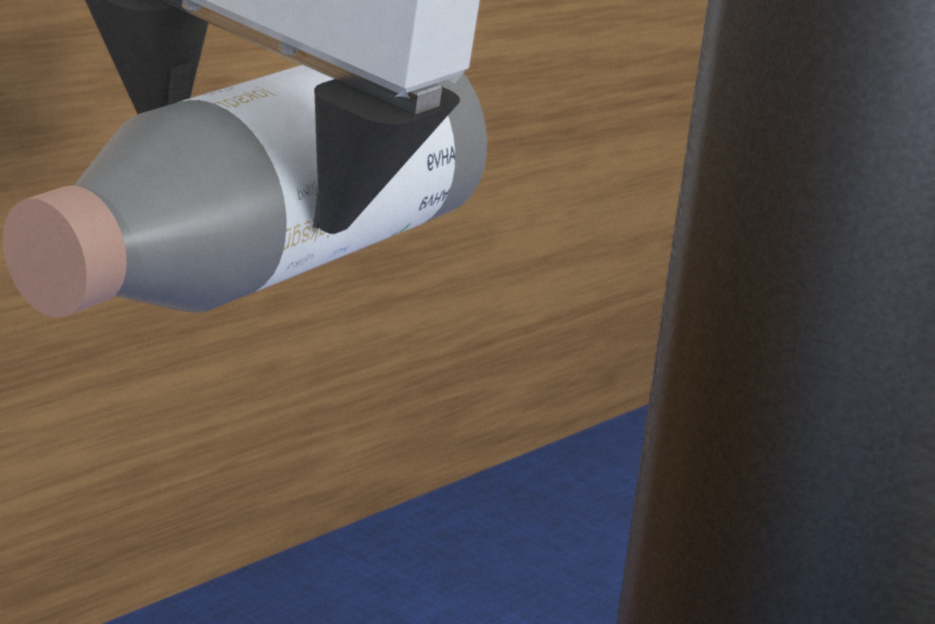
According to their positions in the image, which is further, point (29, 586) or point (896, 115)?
point (29, 586)

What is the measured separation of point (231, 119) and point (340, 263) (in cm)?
32.8

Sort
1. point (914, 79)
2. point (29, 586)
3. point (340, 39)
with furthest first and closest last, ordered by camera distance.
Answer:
point (29, 586) → point (340, 39) → point (914, 79)

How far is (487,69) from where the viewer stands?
89.3 cm

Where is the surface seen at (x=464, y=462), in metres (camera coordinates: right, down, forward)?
(-0.002, 0.072, 0.991)

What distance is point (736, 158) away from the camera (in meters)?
0.23

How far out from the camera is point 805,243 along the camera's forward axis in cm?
22.2

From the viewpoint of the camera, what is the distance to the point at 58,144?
70.5 cm

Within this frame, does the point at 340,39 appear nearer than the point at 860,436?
No

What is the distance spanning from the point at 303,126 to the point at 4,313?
21.1cm

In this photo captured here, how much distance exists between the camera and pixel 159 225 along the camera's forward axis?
511mm

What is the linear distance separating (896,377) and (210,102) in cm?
34.4

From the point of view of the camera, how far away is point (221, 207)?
0.52 m

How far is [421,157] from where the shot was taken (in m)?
0.57

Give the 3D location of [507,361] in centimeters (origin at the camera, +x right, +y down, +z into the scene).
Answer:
(1.9, 2.3, 99.1)

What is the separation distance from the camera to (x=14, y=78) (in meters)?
0.68

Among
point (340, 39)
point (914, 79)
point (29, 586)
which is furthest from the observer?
point (29, 586)

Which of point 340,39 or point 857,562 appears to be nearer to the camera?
point 857,562

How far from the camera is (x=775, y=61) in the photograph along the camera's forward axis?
0.23 metres

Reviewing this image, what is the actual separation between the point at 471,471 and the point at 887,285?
2.585ft

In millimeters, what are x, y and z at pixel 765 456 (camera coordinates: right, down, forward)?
(33, 16, 228)

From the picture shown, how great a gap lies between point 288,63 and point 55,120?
116 millimetres

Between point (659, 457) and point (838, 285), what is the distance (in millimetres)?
37
